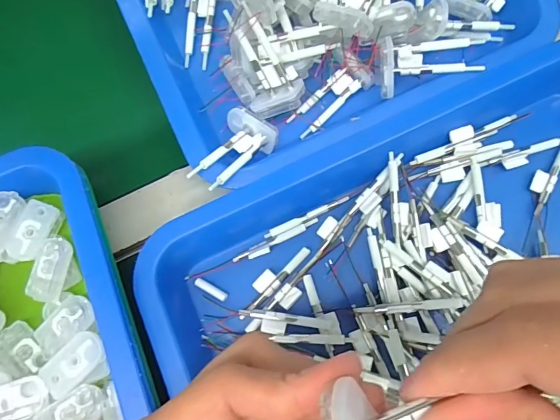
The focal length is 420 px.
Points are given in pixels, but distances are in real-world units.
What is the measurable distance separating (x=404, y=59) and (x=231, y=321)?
0.195 meters

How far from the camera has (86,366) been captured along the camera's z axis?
0.234 metres

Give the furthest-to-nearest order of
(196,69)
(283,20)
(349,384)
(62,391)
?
(196,69) > (283,20) > (62,391) > (349,384)

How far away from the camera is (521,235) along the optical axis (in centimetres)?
25.9

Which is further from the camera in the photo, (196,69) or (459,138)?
(196,69)

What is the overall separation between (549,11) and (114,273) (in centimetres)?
32.0

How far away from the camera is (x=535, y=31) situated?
0.275 meters

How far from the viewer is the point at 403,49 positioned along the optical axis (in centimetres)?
26.0

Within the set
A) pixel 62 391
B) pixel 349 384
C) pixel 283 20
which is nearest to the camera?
pixel 349 384

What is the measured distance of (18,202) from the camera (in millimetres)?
265

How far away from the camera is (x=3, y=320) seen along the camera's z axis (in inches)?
9.93

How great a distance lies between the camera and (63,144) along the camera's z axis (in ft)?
2.190

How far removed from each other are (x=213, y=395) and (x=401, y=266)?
0.160m

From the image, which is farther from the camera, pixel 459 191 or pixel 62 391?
pixel 459 191

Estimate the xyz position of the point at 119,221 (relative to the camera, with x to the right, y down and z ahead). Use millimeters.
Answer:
(-111, 8, 290)

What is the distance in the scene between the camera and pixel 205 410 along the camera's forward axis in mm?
121

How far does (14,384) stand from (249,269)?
5.66 inches

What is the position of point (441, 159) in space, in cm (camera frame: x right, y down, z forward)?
(10.5, -3.3, 27.5)

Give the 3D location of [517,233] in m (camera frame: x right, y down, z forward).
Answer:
(0.146, 0.015, 0.260)

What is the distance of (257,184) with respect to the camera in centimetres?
26.9

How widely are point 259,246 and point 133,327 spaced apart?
8.8 centimetres

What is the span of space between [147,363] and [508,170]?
24.8 centimetres
